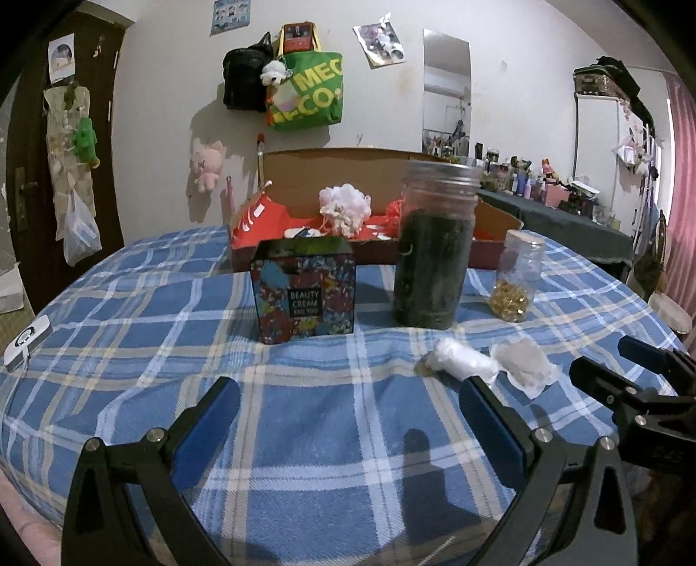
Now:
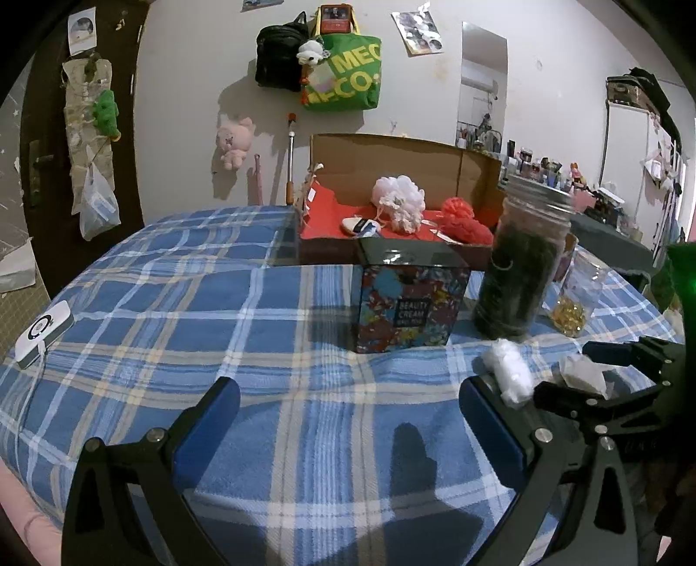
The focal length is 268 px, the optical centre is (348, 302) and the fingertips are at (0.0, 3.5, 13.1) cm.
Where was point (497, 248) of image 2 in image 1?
[402, 235]
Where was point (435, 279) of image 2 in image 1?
[318, 268]
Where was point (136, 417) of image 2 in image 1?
[89, 398]
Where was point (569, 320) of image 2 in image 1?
[508, 304]
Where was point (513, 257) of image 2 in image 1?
[412, 241]
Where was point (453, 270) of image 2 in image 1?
[335, 257]
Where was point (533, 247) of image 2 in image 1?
[435, 229]
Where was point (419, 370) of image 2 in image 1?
[316, 356]
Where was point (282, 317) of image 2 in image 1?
[211, 317]
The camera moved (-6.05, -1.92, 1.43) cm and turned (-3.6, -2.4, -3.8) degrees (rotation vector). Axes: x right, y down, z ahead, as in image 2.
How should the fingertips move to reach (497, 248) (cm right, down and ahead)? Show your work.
In image 1: (402, 235)
Lens distortion: too large to triangulate
Depth ~ 17.4 cm
Right of the camera ~ 11.1 cm
Down from the camera ~ -4.0 cm
From the fingertips = (right, down, depth) - fingertips = (11.1, -4.0, 17.4) - (0.0, 3.5, 13.1) = (11.1, -7.5, 4.3) cm
Between the fingers? no
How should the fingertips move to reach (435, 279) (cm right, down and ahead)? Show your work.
In image 1: (318, 268)
Lens distortion: small
With the camera's turn undone = (318, 268) rotated by (3.6, 2.4, 3.8) degrees = (332, 249)
Shift in x = 332 - 435 = -103 px
Pixels from centre = 332 - 348 = -16 px
Depth = (focal length * move right - pixels from centre * move ahead) / shift = (268 * (-6.05) - (-16) * 1.43) / (-103) = (-1621.4 - (-22.88)) / (-103) = -1598.52 / (-103) = 15.5 cm
Right of the camera ~ 5.2 cm
Down from the camera ~ -1.4 cm
From the fingertips = (right, down, depth) - fingertips = (5.2, -1.4, 15.5) - (0.0, 3.5, 13.1) = (5.2, -4.9, 2.4) cm
Between the fingers? no
